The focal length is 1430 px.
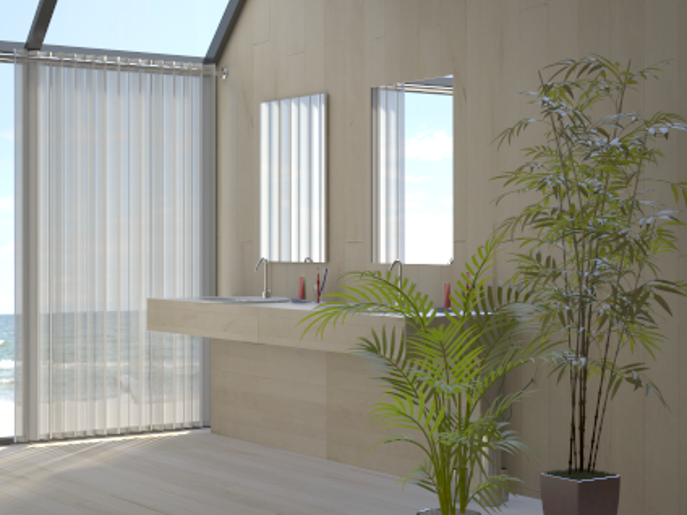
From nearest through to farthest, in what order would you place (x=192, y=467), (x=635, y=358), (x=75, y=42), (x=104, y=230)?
(x=635, y=358) → (x=192, y=467) → (x=104, y=230) → (x=75, y=42)

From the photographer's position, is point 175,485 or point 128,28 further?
point 128,28

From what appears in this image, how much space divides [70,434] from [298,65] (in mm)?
2335

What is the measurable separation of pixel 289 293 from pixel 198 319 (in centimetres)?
54

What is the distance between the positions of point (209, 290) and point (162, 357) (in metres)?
0.48

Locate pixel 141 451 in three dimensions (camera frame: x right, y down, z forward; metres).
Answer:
(-1.05, 1.00, 7.48)

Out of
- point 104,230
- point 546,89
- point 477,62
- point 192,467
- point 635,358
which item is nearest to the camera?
point 546,89

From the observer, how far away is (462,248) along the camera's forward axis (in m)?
6.46

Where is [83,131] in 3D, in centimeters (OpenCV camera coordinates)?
(-141, -68, 779)

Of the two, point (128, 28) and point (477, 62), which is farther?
point (128, 28)

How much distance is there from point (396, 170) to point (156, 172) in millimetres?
1760

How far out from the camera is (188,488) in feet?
20.8

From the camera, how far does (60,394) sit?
773 centimetres

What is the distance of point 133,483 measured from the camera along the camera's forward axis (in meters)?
6.49

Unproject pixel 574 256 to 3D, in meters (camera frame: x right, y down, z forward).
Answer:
(0.86, 0.00, 5.30)

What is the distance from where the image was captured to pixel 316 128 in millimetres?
7418

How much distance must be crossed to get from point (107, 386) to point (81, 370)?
0.64 ft

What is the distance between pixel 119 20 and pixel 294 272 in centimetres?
1114

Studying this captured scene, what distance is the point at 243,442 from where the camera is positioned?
7765 mm

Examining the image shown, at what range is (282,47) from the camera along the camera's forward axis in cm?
774

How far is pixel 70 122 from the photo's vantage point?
776 centimetres

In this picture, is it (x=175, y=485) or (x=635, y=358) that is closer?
(x=635, y=358)

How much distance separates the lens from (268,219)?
7.83 meters
